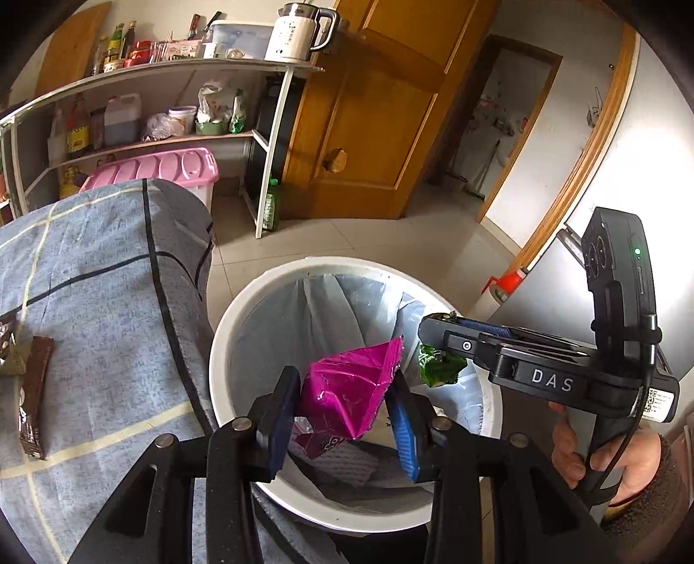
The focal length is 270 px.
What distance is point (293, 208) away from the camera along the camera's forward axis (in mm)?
1187

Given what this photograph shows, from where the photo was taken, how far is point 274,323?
23.9 centimetres

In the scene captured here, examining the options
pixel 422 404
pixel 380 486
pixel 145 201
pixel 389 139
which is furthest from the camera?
pixel 389 139

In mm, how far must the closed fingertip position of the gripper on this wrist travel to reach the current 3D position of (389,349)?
27

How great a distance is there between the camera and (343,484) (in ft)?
0.738

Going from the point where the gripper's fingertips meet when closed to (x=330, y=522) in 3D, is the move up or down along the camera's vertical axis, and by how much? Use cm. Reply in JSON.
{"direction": "down", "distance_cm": 8.4}

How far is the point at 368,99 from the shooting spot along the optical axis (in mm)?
897

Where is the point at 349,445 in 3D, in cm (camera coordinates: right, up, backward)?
(0.6, -14.4, -24.5)

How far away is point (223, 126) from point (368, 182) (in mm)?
768

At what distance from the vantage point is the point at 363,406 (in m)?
0.097

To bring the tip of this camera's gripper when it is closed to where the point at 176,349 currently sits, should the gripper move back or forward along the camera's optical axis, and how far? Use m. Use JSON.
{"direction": "forward", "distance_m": 0.023}

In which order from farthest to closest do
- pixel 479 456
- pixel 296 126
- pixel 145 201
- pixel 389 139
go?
pixel 389 139, pixel 296 126, pixel 145 201, pixel 479 456

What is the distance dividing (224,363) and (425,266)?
129.9cm

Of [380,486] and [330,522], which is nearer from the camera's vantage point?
[330,522]

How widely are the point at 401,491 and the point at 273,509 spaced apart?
12.5 cm

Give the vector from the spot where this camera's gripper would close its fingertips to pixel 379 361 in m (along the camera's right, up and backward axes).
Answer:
(0.016, 0.009, 0.015)

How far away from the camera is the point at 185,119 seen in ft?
2.418

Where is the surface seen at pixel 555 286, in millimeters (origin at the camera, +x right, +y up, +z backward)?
(489, 40, -474)

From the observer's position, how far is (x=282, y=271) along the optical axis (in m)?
0.230

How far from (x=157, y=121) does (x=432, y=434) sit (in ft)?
4.036

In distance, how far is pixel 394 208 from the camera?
1489mm

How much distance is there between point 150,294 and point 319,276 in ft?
0.523

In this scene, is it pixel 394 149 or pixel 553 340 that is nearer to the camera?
pixel 553 340

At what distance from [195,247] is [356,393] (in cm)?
36.4

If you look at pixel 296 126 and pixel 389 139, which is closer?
pixel 296 126

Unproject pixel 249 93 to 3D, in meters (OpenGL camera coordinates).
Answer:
(-0.427, 0.948, -0.871)

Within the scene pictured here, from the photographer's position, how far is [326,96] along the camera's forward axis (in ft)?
2.708
